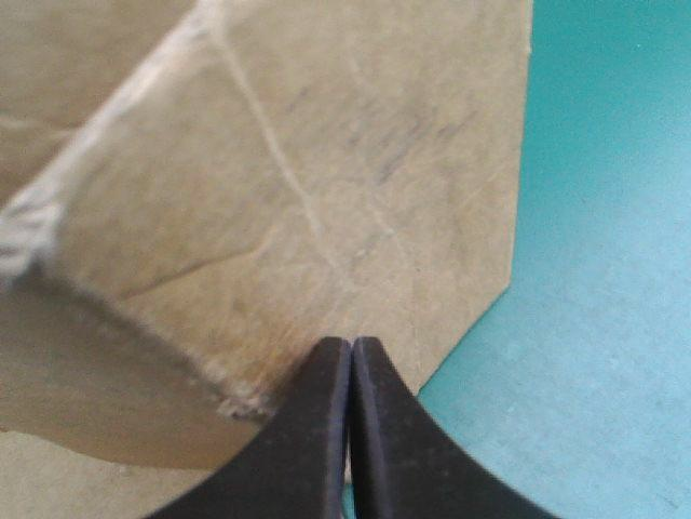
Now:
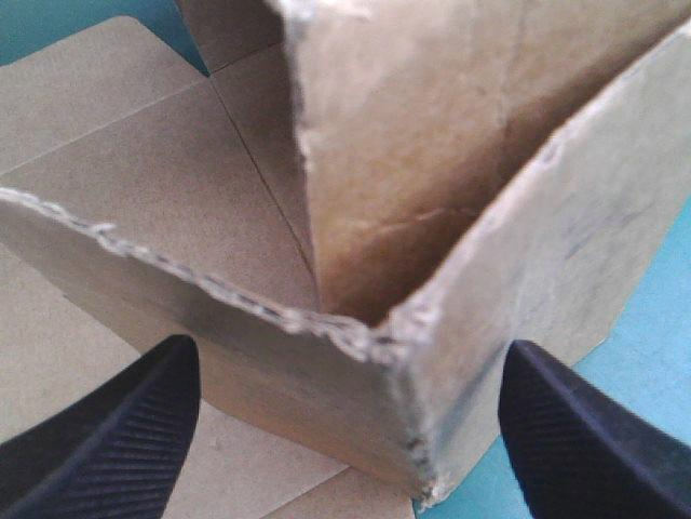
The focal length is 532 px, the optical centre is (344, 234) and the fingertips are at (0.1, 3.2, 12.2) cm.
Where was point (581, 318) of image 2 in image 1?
[458, 258]
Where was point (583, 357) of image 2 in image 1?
[488, 306]
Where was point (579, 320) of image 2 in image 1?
[456, 261]
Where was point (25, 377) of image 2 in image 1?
out of view
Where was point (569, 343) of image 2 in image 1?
[458, 289]
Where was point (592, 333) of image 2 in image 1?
[485, 277]
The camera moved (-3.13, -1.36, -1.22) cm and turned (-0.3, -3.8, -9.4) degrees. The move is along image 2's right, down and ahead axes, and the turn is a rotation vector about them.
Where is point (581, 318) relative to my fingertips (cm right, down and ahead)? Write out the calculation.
Match in image 1: (458, 258)
Lens distortion: small
Without the rotation = (458, 258) rotated by (0.3, 3.8, 9.4) degrees = (490, 277)
Parallax in x = 490 - 581 = -91 px
Pixels from centre = 490 - 344 = 146 px
Depth = (focal length * move right - pixels from centre * move ahead) / parallax = (532 * (-3.13) - 146 * (-1.22)) / (-91) = (-1665.16 - (-178.12)) / (-91) = -1487.04 / (-91) = 16.3 cm
Right of the camera = (x - centre x) * depth / focal length = (581 - 344) * 16.3 / 532 = 7.3 cm
Down from the camera = (y - centre y) * depth / focal length = (318 - 234) * 16.3 / 532 = 2.6 cm
From the fingertips = (right, down, depth) - fingertips = (7.3, 2.6, 16.3) - (0.1, 3.2, 12.2) = (7.2, -0.6, 4.1) cm
Between the fingers? no
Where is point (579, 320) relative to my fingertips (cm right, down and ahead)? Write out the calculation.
Match in image 1: (456, 261)
Lens distortion: small
Without the rotation = (456, 261) rotated by (0.3, 3.8, 9.4) degrees = (487, 280)
Parallax in x = 487 - 579 = -92 px
Pixels from centre = 487 - 344 = 143 px
Depth = (focal length * move right - pixels from centre * move ahead) / parallax = (532 * (-3.13) - 143 * (-1.22)) / (-92) = (-1665.16 - (-174.46)) / (-92) = -1490.7 / (-92) = 16.2 cm
Right of the camera = (x - centre x) * depth / focal length = (579 - 344) * 16.2 / 532 = 7.2 cm
Down from the camera = (y - centre y) * depth / focal length = (320 - 234) * 16.2 / 532 = 2.6 cm
From the fingertips = (right, down, depth) - fingertips = (7.2, 2.6, 16.2) - (0.1, 3.2, 12.2) = (7.1, -0.6, 4.0) cm
Between the fingers? no
